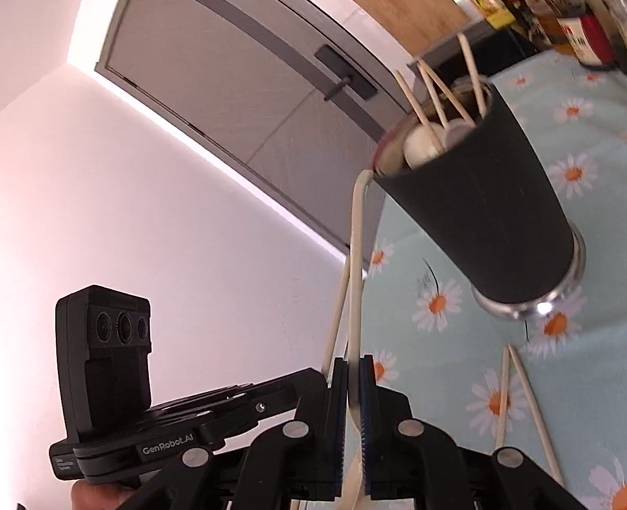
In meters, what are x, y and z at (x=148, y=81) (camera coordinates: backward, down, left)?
(-1.271, -0.876, 0.836)

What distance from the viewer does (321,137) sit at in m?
1.347

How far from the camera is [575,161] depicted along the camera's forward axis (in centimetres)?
24.9

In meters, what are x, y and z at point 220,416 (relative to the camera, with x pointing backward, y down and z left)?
(-0.134, 0.075, 0.046)

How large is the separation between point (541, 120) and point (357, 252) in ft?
1.248

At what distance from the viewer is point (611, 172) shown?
0.665 ft

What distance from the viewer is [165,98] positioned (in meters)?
1.347

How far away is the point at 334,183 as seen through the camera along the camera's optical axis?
5.009 ft

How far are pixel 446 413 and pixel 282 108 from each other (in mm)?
1322

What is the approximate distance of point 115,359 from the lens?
0.156 metres

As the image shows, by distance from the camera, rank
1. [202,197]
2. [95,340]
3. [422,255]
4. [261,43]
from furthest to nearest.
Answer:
[202,197]
[261,43]
[422,255]
[95,340]

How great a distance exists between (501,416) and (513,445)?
2.5 cm

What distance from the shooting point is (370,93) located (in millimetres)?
1106

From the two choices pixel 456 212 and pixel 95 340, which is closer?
pixel 95 340

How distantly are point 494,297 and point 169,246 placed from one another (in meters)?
1.372

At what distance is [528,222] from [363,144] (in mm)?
1232

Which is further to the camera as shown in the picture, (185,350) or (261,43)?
(185,350)

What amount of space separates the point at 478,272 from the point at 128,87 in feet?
5.934

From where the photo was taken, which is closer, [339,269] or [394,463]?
[394,463]

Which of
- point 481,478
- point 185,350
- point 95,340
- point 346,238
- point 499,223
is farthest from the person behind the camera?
point 346,238

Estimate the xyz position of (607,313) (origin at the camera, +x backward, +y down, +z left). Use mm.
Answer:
(-155, 37, -211)

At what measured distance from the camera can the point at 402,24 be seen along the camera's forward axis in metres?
0.823

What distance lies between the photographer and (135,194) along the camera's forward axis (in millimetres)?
1305
